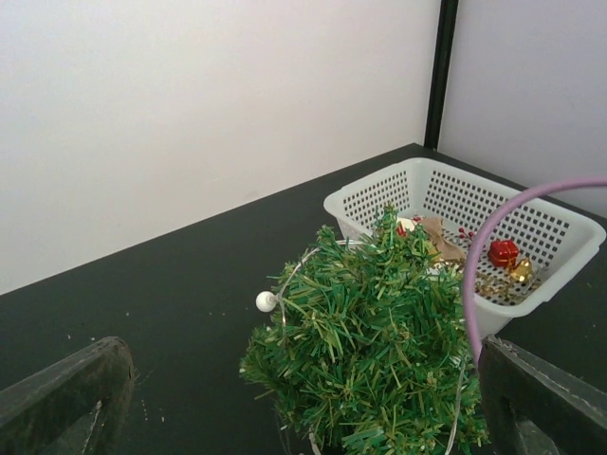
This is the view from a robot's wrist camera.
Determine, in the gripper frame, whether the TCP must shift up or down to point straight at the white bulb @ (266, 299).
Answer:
down
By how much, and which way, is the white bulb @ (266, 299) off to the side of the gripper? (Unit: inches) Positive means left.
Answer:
1.2
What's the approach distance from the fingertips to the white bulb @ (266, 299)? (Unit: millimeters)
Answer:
159
